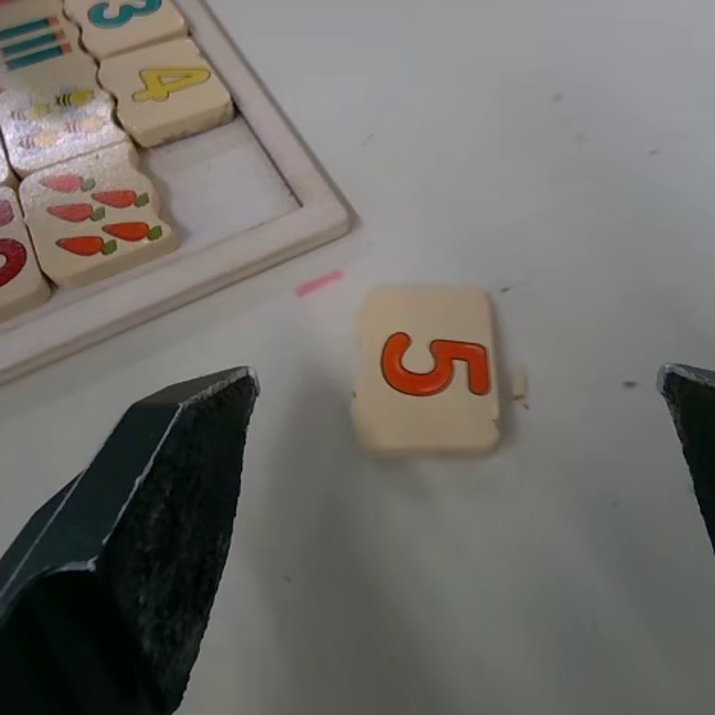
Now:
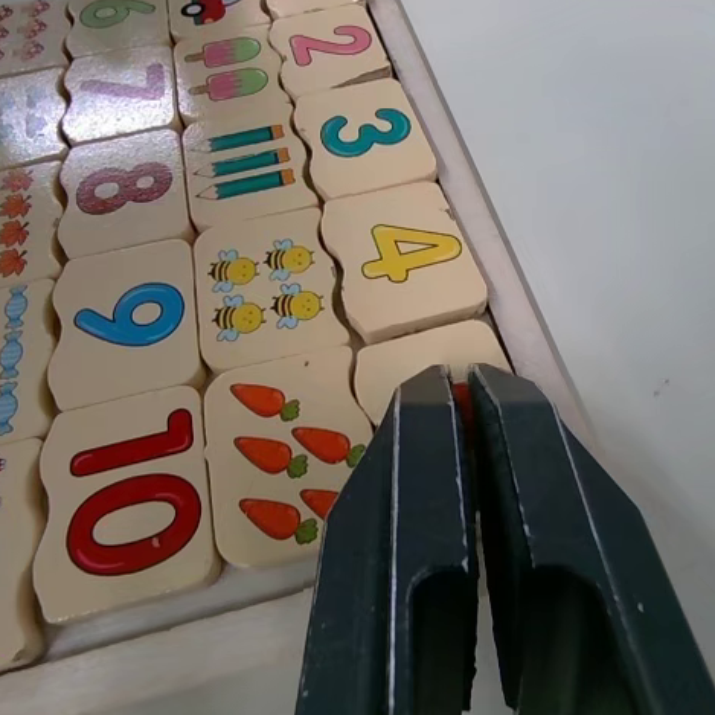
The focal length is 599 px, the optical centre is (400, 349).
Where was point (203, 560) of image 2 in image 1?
[33, 280]
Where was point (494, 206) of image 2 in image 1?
[234, 46]
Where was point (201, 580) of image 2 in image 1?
[34, 291]
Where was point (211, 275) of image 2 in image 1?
[11, 118]
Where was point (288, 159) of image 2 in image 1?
[65, 37]
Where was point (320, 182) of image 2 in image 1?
[93, 47]
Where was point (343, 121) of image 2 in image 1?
[105, 5]
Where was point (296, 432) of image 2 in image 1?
[94, 196]
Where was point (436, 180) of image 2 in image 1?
[188, 35]
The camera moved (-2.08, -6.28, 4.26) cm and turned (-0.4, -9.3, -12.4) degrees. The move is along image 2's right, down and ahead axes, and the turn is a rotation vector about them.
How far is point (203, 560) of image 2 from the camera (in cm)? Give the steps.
Match in image 1: (33, 280)
Lens distortion: small
Corrected for the turn = (33, 280) rotated by (0.4, 9.3, 12.4) degrees = (176, 220)
Shift in y = 220 − 560 = -340 px
Pixels from centre = 220 − 349 = -129 px
Depth = (focal length × move down − pixels from centre × move ahead) ÷ shift = (599 × (-6.28) − (-129) × 4.26) ÷ (-340) = (-3761.72 − (-549.54)) ÷ (-340) = -3212.18 ÷ (-340) = 9.4 cm
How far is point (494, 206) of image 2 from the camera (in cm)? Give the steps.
Match in image 1: (234, 46)
Lens distortion: small
Corrected for the turn = (234, 46) rotated by (0.4, 9.3, 12.4) degrees = (401, 30)
Shift in y = 30 − 206 = -176 px
Pixels from centre = 30 − 349 = -319 px
Depth = (focal length × move down − pixels from centre × move ahead) ÷ shift = (599 × (-6.28) − (-319) × 4.26) ÷ (-176) = (-3761.72 − (-1358.94)) ÷ (-176) = -2402.78 ÷ (-176) = 13.7 cm
